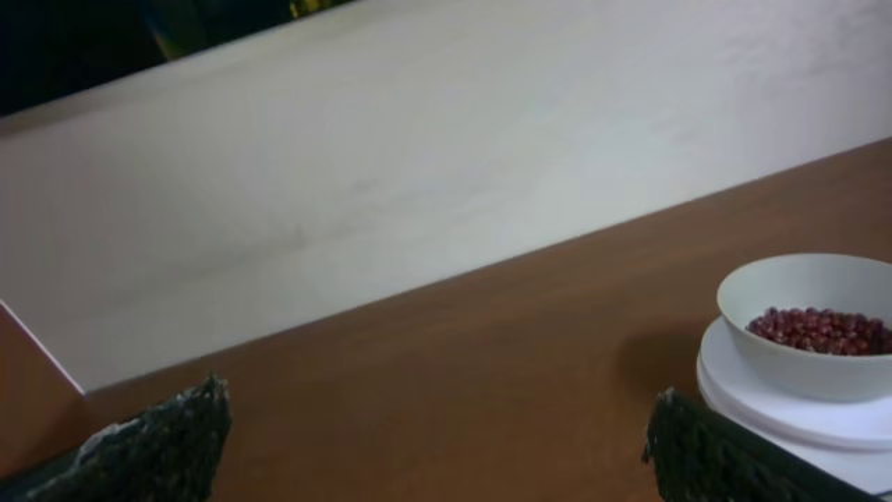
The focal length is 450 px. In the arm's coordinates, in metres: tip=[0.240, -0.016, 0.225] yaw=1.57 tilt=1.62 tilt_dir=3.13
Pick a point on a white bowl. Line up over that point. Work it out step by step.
White bowl: at (841, 283)
Where the gripper would land: below the picture
Offset right in the picture ≈ 0.254 m
Offset up in the picture ≈ 0.223 m
Picture right, in the arm's axes = (cos(yaw), sin(yaw)) = (cos(1.57), sin(1.57)) = (0.001, 1.000)
Picture up, in the arm's axes = (-sin(yaw), cos(yaw)) = (-1.000, 0.001)
Move = offset right × picture right + offset up × picture up = 0.254 × (0.001, 1.000) + 0.223 × (-1.000, 0.001) = (-0.223, 0.254) m
New position = tip + move = (0.240, -0.016) + (-0.223, 0.254) = (0.017, 0.238) m
Length of the move = √((-0.223)² + 0.254²) = 0.338 m
Already lined up (within 0.02 m)? 0.338 ≥ 0.02, so no
